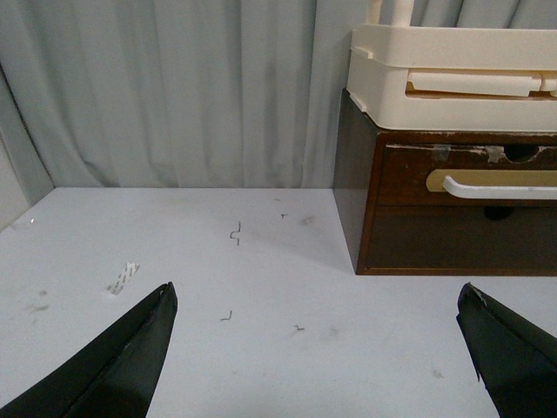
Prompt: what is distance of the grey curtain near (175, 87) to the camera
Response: About 23.7 in.

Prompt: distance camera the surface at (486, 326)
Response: About 3.4 in.

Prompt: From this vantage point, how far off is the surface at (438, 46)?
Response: About 13.9 in.

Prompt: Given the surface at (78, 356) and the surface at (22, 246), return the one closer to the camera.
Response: The surface at (78, 356).

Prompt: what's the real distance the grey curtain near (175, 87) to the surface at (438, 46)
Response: About 16.8 in.

